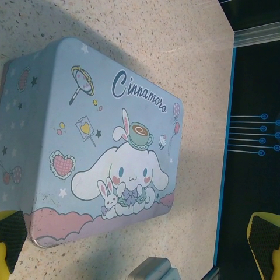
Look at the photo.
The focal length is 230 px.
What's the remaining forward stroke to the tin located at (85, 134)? 6.8 cm.
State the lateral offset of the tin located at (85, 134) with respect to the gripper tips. Probably 3.3 cm to the left.
